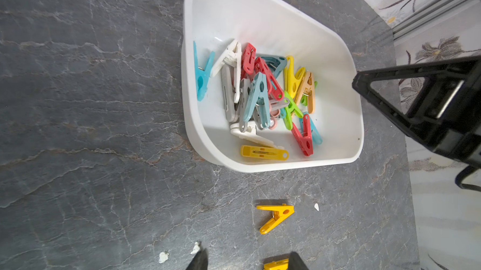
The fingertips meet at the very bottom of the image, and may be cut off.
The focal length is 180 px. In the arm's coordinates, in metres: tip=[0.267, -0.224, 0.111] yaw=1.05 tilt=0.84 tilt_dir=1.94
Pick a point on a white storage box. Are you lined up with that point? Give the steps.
White storage box: at (260, 21)
Where the gripper would land if lowered vertically: (187, 225)
Gap right in the picture ≈ 0.059 m
Gap up in the picture ≈ 0.205 m
Picture right, in the arm's axes = (cos(yaw), sin(yaw)) = (cos(1.05), sin(1.05)) = (0.498, 0.867)
Picture up, in the arm's axes = (-sin(yaw), cos(yaw)) = (-0.867, 0.498)
Move = gap right × picture right + gap up × picture up = 0.059 × (0.498, 0.867) + 0.205 × (-0.867, 0.498) = (-0.148, 0.153) m
Goal = tip + move = (0.267, -0.224) + (-0.148, 0.153) = (0.119, -0.071) m
Length of the move = √((-0.148)² + 0.153²) = 0.213 m
Lined up (within 0.02 m)? 0.213 ≥ 0.02, so no
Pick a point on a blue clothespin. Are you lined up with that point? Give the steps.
Blue clothespin: at (201, 73)
Where the gripper would land if lowered vertically: (187, 225)
Gap right in the picture ≈ 0.003 m
Gap up in the picture ≈ 0.142 m
Picture right, in the arm's axes = (cos(yaw), sin(yaw)) = (cos(1.05), sin(1.05)) = (0.498, 0.867)
Picture up, in the arm's axes = (-sin(yaw), cos(yaw)) = (-0.867, 0.498)
Move = gap right × picture right + gap up × picture up = 0.003 × (0.498, 0.867) + 0.142 × (-0.867, 0.498) = (-0.122, 0.073) m
Goal = tip + move = (0.267, -0.224) + (-0.122, 0.073) = (0.145, -0.151) m
Length of the move = √((-0.122)² + 0.073²) = 0.142 m
Lined up (within 0.02 m)? 0.142 ≥ 0.02, so no
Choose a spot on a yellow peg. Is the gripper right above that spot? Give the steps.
Yellow peg: at (282, 211)
Where the gripper would land if lowered vertically: (187, 225)
Gap right in the picture ≈ 0.113 m
Gap up in the picture ≈ 0.005 m
Picture right, in the arm's axes = (cos(yaw), sin(yaw)) = (cos(1.05), sin(1.05)) = (0.498, 0.867)
Picture up, in the arm's axes = (-sin(yaw), cos(yaw)) = (-0.867, 0.498)
Move = gap right × picture right + gap up × picture up = 0.113 × (0.498, 0.867) + 0.005 × (-0.867, 0.498) = (0.052, 0.100) m
Goal = tip + move = (0.267, -0.224) + (0.052, 0.100) = (0.319, -0.124) m
Length of the move = √(0.052² + 0.100²) = 0.113 m
Lined up (within 0.02 m)? 0.113 ≥ 0.02, so no
